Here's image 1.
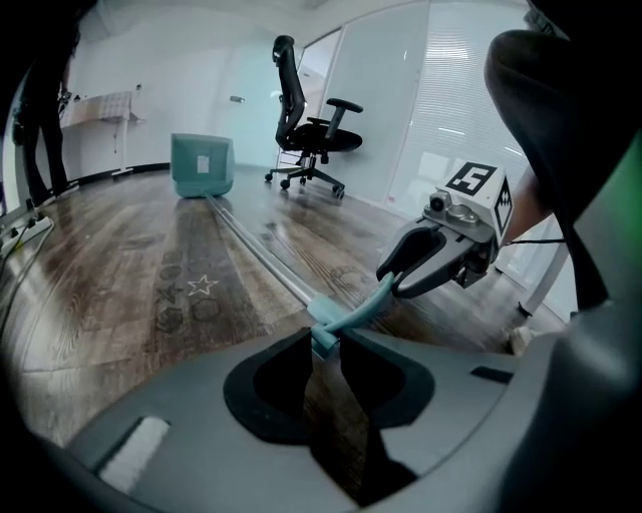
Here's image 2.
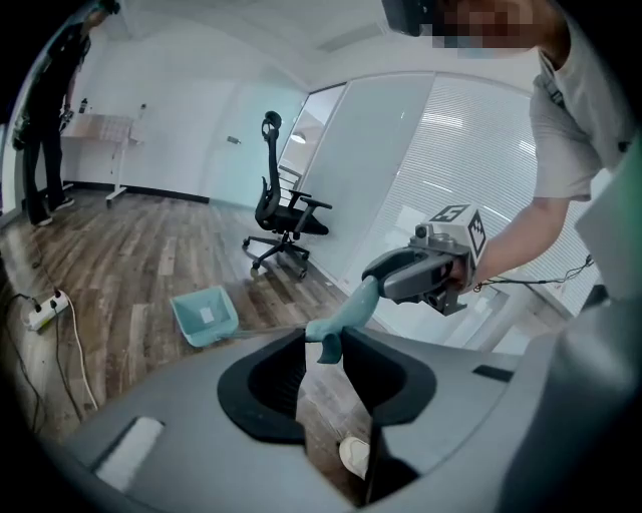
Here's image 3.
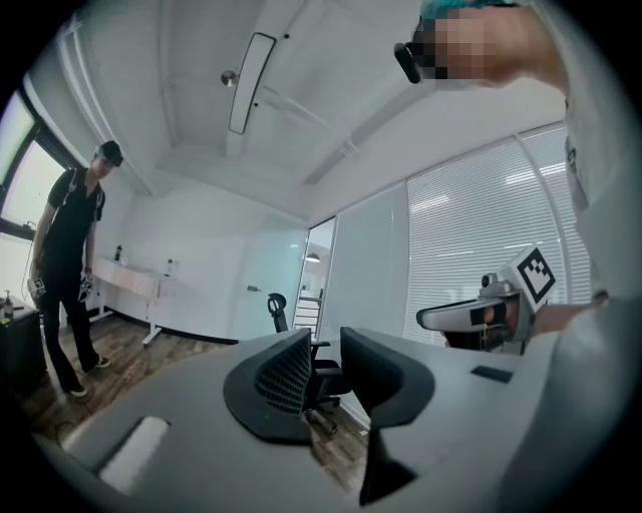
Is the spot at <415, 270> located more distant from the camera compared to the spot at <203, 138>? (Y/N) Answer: N
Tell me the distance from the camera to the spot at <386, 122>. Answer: Somewhere near 175.9 cm.
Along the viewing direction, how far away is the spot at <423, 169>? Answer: The spot at <423, 169> sits about 121.4 cm away.
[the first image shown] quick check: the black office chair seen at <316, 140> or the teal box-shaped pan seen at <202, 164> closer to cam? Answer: The teal box-shaped pan is closer to the camera.
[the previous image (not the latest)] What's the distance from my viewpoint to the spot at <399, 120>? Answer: Somewhere near 105.4 cm.
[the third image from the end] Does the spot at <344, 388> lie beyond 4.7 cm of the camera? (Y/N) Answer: Y
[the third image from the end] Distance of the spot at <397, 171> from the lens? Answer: That's 102.8 cm.
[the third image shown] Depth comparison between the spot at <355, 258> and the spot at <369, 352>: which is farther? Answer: The spot at <355, 258> sits farther back.
